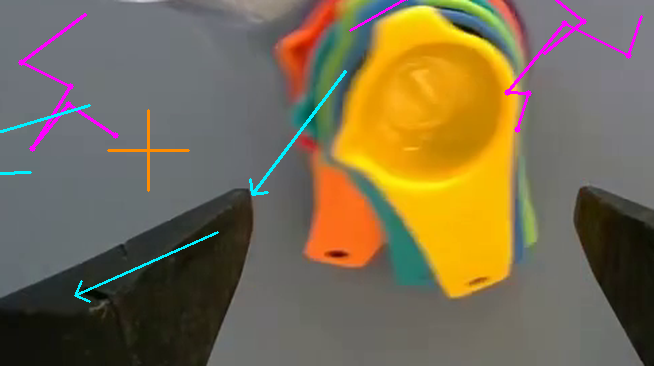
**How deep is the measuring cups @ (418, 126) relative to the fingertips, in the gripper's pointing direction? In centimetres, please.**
Estimated 4 centimetres.

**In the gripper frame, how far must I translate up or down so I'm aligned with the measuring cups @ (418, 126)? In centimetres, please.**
1 centimetre up.

